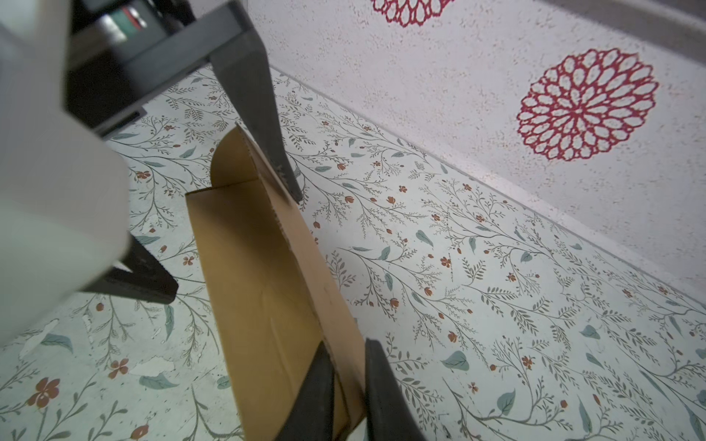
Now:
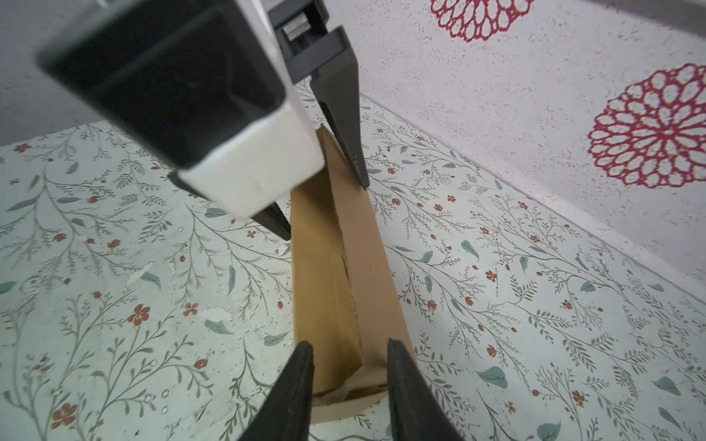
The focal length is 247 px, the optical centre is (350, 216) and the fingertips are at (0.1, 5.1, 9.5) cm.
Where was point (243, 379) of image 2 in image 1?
[197, 435]
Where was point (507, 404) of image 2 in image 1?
[470, 385]
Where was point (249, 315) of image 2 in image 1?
[196, 358]
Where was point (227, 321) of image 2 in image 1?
[168, 372]
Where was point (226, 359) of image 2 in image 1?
[173, 418]
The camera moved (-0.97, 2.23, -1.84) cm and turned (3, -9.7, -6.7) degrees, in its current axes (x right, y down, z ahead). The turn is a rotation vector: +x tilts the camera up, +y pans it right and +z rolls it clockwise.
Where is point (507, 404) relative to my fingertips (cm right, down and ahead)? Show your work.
Match in image 1: (470, 385)
Lens distortion: small
Without the rotation = (470, 385) rotated by (-3, 9.7, 6.7) degrees = (508, 441)
Disparity in y = 441 - 404 = 37 px
Pixels from centre = 441 - 216 = 225 px
Depth = (focal length * move down - pixels from centre * move ahead) / disparity = (247 * 2.23 - 225 * (-1.84)) / 37 = (550.81 - (-414)) / 37 = 964.81 / 37 = 26.1 cm
Right of the camera ≈ 16.7 cm
Down from the camera ≈ 18.6 cm
Offset = (right, down, depth) - fingertips = (16.7, 18.6, 26.1) - (0.1, 5.1, 9.5) = (16.6, 13.5, 16.6) cm
If I closed now, would that point be between the fingertips? no
